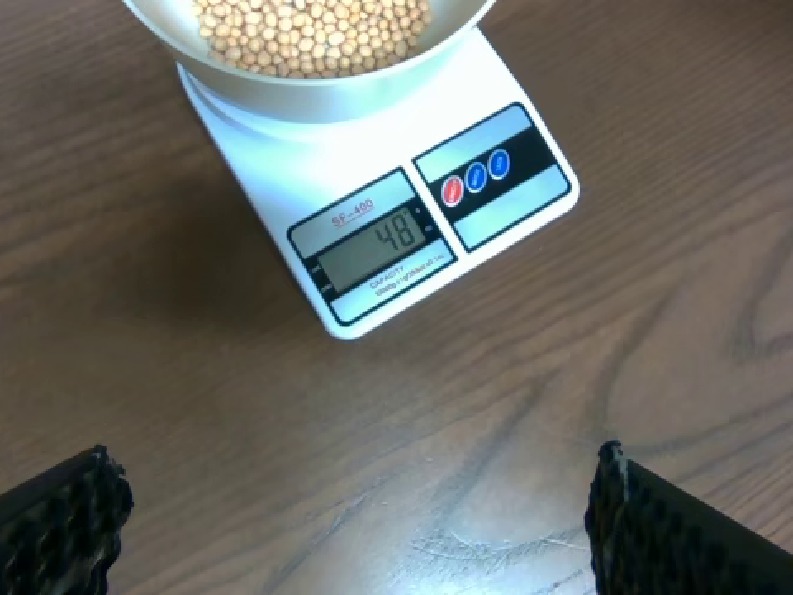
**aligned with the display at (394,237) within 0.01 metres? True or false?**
False.

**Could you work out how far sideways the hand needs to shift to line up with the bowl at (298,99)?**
Left 2.5 centimetres.

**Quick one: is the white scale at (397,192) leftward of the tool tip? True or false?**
False.

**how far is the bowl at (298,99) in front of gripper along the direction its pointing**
14.8 centimetres.

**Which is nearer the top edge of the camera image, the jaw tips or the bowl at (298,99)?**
The bowl at (298,99).

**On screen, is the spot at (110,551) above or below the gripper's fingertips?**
Below.

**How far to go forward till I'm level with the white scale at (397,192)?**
19.6 centimetres.

